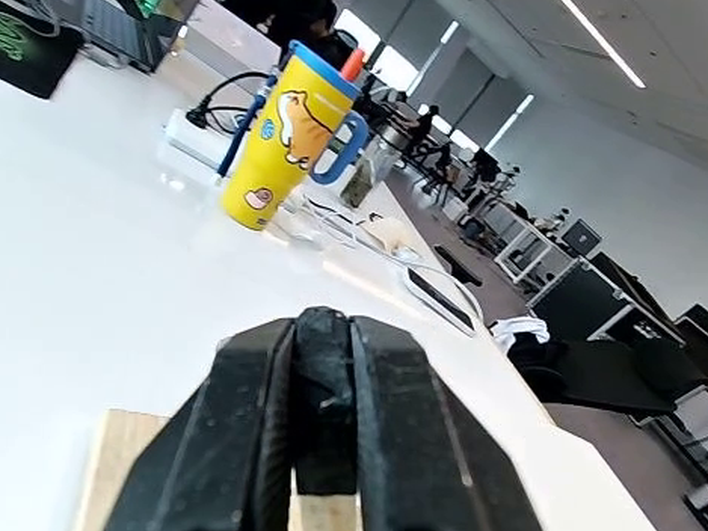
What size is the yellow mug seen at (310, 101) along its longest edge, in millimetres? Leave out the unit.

204

